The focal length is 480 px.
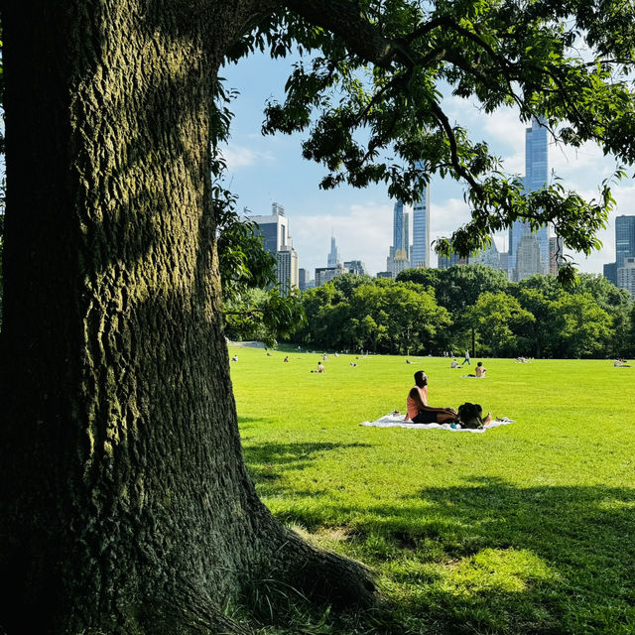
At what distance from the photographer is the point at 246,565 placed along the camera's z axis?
8.91 feet

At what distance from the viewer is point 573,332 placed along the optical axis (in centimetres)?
5991

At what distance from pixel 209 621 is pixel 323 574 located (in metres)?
0.93

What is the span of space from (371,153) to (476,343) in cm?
6392

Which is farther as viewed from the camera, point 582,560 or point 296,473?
point 296,473

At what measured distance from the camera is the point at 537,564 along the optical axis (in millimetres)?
3850

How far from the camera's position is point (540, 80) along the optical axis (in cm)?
534

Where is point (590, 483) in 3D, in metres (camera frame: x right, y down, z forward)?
(3.62, 2.20, 6.38)

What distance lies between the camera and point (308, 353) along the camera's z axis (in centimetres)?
6525

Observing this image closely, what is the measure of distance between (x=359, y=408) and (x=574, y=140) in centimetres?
922

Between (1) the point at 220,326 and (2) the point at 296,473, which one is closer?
(1) the point at 220,326

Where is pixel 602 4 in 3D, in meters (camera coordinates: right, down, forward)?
(3.64, -4.00, 6.15)

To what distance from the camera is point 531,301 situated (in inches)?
2709

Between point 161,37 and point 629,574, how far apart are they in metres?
4.84

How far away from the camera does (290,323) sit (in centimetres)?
572

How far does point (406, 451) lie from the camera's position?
26.9ft

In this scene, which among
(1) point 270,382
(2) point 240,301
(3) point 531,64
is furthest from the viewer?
(1) point 270,382

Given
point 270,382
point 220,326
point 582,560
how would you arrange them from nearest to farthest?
point 220,326
point 582,560
point 270,382

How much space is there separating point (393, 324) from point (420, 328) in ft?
12.9

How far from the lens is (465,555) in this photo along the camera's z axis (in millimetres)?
3992

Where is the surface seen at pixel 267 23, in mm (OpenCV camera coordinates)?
(-549, -3222, 5273)

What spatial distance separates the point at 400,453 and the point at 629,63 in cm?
635

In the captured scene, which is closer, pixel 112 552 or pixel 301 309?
pixel 112 552
